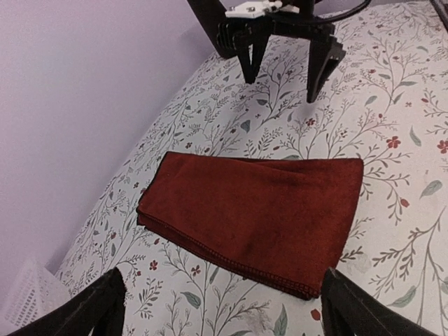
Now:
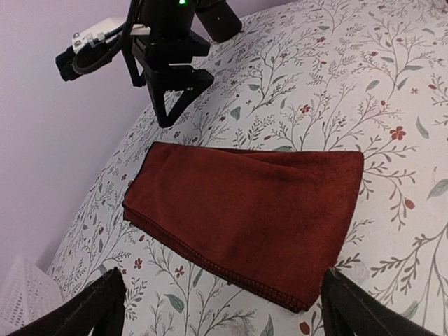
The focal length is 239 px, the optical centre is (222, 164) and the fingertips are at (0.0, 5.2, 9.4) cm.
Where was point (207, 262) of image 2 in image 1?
[224, 260]
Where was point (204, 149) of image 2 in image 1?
[217, 158]
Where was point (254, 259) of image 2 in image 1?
[268, 254]
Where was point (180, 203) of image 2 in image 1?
[196, 207]
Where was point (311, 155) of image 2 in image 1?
[316, 163]
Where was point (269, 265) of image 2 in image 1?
[282, 259]
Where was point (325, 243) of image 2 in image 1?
[332, 238]
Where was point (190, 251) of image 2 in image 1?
[206, 251]
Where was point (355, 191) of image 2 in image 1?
[357, 193]
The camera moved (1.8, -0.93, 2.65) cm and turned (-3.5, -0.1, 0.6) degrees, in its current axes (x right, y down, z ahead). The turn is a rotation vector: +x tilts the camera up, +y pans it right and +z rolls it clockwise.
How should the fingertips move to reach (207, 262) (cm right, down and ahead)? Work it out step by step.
Same point in image 1: (224, 260)
Lens distortion: small
Without the rotation = (224, 260) rotated by (3.5, 0.1, -0.6) degrees = (225, 243)
Shift in y = 243 − 262 = -19 px
Pixels from centre = 243 − 164 = 79 px
Depth = (focal length × move down − pixels from centre × move ahead) ÷ shift = (239 × (-0.93) − 79 × 2.65) ÷ (-19) = (-222.27 − 209.35) ÷ (-19) = -431.62 ÷ (-19) = 22.7 cm
Right of the camera ≈ -1.5 cm
Down from the camera ≈ 9.9 cm
Offset = (right, down, depth) − fingertips = (-1.5, 9.9, 22.7) − (0.0, 5.2, 9.4) = (-1.5, 4.7, 13.3) cm
Would the fingertips close on that exact spot? no
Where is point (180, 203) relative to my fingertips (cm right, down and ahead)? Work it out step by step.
Same point in image 1: (196, 207)
Lens distortion: small
Without the rotation = (196, 207) rotated by (3.5, 0.1, -0.6) degrees = (197, 192)
Shift in x = 197 − 180 = 17 px
Pixels from centre = 197 − 222 = -25 px
Depth = (focal length × move right − pixels from centre × move ahead) ÷ shift = (239 × 1.8 − (-25) × 2.65) ÷ 17 = (430.2 − (-66.25)) ÷ 17 = 496.45 ÷ 17 = 29.2 cm
Right of the camera = (x − centre x) × depth ÷ focal length = (180 − 222) × 29.2 ÷ 239 = -5.1 cm
Down from the camera = (y − centre y) × depth ÷ focal length = (203 − 164) × 29.2 ÷ 239 = 4.8 cm
Offset = (right, down, depth) − fingertips = (-5.1, 4.8, 29.2) − (0.0, 5.2, 9.4) = (-5.1, -0.4, 19.8) cm
Would the fingertips close on that exact spot? no
